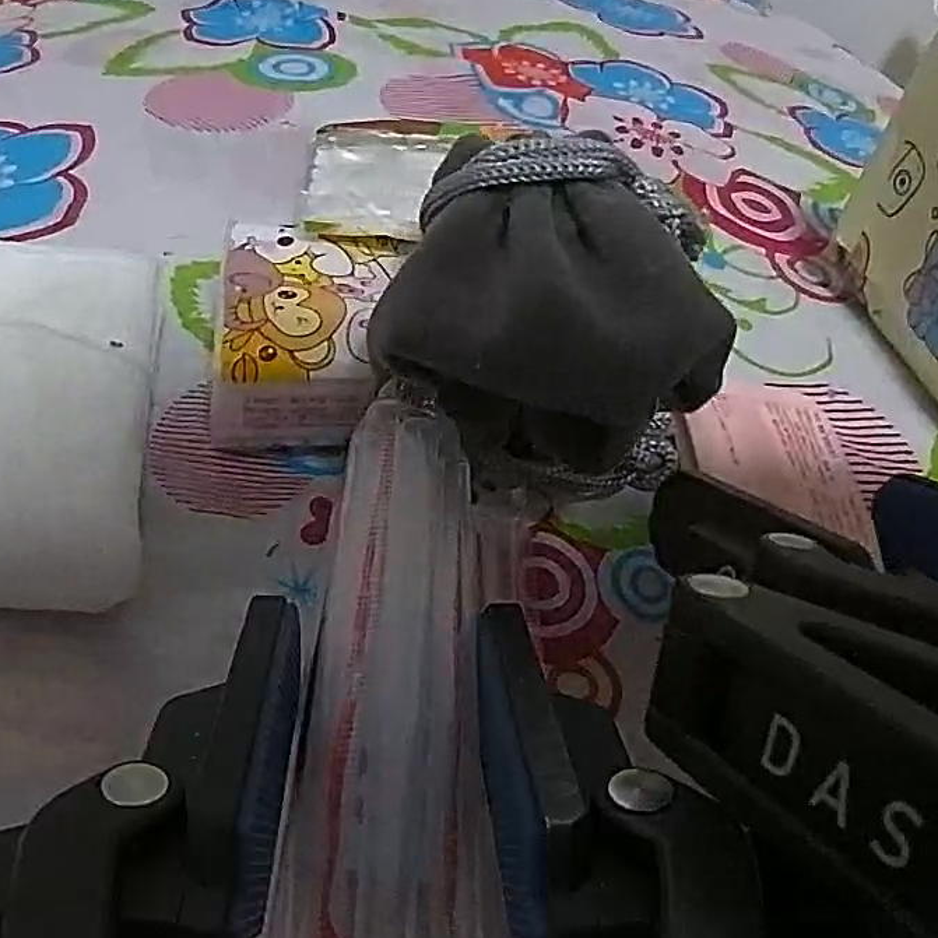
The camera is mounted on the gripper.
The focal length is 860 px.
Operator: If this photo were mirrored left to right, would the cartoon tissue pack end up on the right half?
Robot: yes
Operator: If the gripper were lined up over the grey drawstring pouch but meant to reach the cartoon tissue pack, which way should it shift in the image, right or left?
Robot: left
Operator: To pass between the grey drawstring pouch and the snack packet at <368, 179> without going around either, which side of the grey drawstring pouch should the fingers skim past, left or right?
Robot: left
